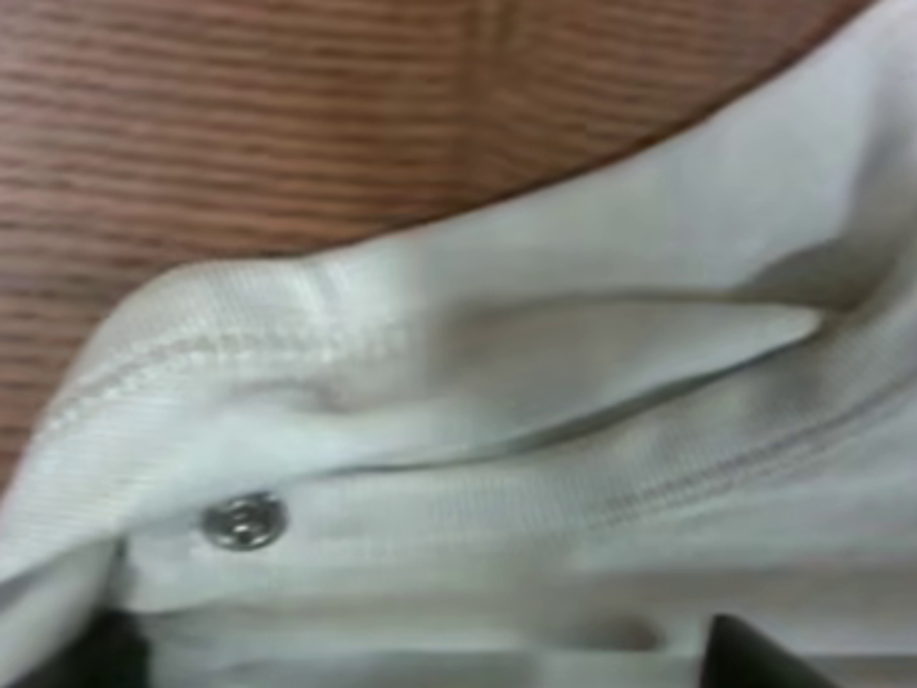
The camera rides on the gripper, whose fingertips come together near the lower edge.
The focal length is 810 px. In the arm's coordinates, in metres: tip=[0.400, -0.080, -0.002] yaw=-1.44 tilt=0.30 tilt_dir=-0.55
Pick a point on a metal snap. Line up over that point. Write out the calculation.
Metal snap: pixel (242, 525)
Going straight down, the gripper lands at: (413, 617)
Error right in the picture ≈ -0.021 m
Error up in the picture ≈ 0.016 m
Picture right, in the arm's axes = (cos(yaw), sin(yaw)) = (cos(-1.44), sin(-1.44)) = (0.130, -0.991)
Picture up, in the arm's axes = (-sin(yaw), cos(yaw)) = (0.991, 0.130)
Move = error right * picture right + error up * picture up = -0.021 * (0.130, -0.991) + 0.016 * (0.991, 0.130) = (0.013, 0.023) m
Goal = tip + move = (0.400, -0.080) + (0.013, 0.023) = (0.413, -0.057) m
Length of the move = sqrt(0.013^2 + 0.023^2) = 0.026 m
Lined up already (within 0.02 m)? 0.026 >= 0.02, so no
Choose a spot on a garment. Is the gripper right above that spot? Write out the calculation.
Garment: pixel (789, 381)
Going straight down, the gripper lands at: (413, 617)
Error right in the picture ≈ 0.051 m
Error up in the picture ≈ 0.030 m
Picture right, in the arm's axes = (cos(yaw), sin(yaw)) = (cos(-1.44), sin(-1.44)) = (0.130, -0.991)
Picture up, in the arm's axes = (-sin(yaw), cos(yaw)) = (0.991, 0.130)
Move = error right * picture right + error up * picture up = 0.051 * (0.130, -0.991) + 0.030 * (0.991, 0.130) = (0.036, -0.047) m
Goal = tip + move = (0.400, -0.080) + (0.036, -0.047) = (0.436, -0.127) m
Length of the move = sqrt(0.036^2 + (-0.047)^2) = 0.059 m
Lined up (within 0.02 m)? 0.059 >= 0.02, so no
